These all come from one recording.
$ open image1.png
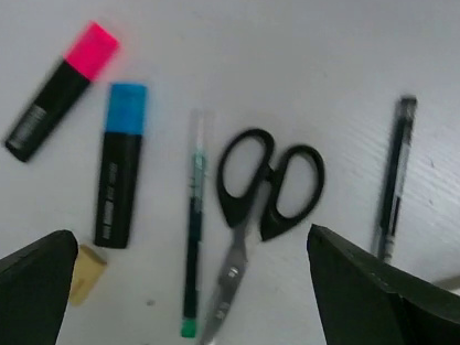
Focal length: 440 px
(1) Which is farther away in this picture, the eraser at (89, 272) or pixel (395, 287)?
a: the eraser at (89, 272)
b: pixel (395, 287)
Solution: a
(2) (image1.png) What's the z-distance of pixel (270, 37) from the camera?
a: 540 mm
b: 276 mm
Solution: b
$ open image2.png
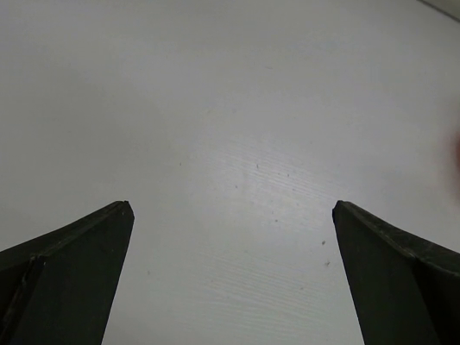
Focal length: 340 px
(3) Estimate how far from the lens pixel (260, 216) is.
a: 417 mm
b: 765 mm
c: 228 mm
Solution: a
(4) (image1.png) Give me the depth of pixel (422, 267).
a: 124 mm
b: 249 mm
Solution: b
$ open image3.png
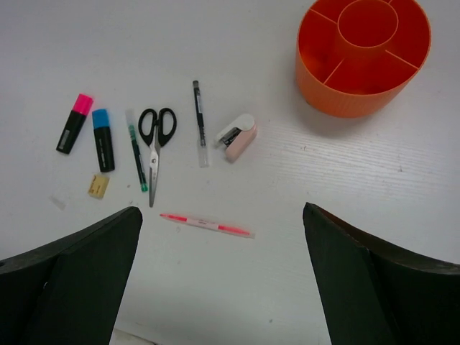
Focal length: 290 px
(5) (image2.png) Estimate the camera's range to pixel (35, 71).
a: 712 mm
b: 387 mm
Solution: b
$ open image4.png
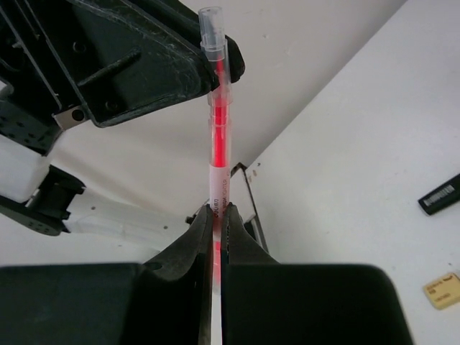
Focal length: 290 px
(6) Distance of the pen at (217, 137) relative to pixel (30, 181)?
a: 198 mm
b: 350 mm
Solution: b
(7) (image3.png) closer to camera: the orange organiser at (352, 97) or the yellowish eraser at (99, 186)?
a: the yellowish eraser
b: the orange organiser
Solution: b
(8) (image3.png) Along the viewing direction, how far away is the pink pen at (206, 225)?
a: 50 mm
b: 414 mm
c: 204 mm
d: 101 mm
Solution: b
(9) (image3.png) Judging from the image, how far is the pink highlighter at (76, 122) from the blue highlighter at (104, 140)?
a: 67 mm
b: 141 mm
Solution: a
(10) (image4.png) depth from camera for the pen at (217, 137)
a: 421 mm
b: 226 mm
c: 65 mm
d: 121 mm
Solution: d
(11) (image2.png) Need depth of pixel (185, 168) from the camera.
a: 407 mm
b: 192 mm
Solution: a
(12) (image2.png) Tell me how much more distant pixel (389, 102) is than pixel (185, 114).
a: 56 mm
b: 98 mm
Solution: b
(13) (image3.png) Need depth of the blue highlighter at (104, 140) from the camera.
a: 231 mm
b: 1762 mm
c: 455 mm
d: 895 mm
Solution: c
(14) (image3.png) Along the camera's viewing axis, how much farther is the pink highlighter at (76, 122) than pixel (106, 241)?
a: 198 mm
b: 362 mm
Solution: b
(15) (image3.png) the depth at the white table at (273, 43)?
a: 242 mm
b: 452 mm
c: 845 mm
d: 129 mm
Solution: b
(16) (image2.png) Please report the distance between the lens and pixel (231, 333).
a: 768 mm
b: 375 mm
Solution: b
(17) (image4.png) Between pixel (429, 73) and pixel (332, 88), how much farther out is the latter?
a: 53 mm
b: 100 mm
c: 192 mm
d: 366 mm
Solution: c
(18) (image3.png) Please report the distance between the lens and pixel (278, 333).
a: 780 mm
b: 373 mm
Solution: b
